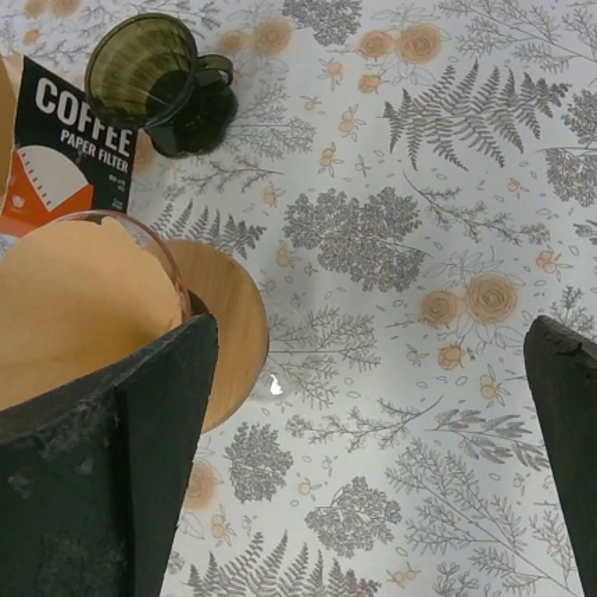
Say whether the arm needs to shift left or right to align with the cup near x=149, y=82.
Left
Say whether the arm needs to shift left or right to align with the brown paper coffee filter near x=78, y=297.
Left
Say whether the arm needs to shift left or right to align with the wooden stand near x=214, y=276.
Left
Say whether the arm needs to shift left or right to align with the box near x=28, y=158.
Left
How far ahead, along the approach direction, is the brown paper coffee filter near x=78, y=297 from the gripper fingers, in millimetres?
88 millimetres
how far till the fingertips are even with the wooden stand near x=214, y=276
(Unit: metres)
0.119 metres
